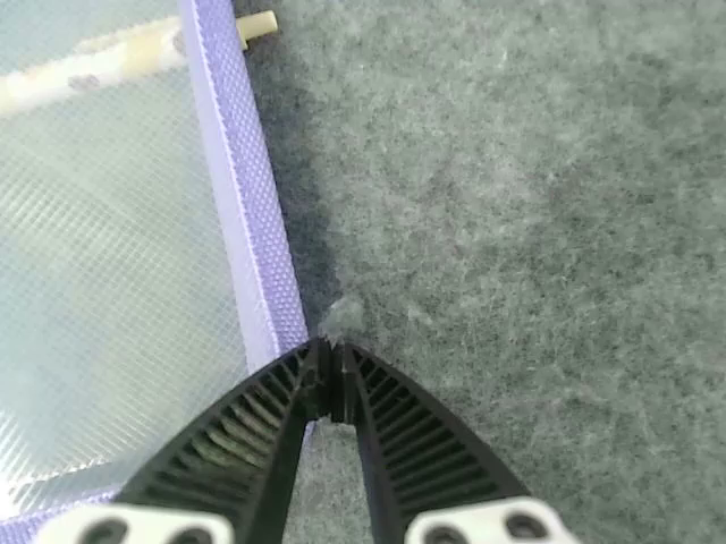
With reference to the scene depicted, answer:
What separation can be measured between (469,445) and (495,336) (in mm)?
45

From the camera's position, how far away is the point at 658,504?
0.411ft

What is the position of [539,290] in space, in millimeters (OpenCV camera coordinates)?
(43, 5, 134)

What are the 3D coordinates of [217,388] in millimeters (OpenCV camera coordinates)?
(-42, 31, 136)

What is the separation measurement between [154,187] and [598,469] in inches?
5.46

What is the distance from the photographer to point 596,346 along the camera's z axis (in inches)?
5.16

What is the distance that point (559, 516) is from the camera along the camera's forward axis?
4.99 inches

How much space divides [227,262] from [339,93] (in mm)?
57

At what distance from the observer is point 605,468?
0.127 meters

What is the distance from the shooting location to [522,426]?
130 mm

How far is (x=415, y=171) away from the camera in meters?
0.140

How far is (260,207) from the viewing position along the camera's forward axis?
120 millimetres

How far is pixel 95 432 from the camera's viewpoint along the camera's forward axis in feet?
0.447

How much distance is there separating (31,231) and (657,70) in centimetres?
17.9

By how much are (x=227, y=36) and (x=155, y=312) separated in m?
0.073

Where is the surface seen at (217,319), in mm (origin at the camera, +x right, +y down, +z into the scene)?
(-42, 13, 138)

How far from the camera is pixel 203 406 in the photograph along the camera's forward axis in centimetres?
13.5

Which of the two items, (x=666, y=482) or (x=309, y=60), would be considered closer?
(x=666, y=482)

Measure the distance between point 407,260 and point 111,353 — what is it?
8.3cm
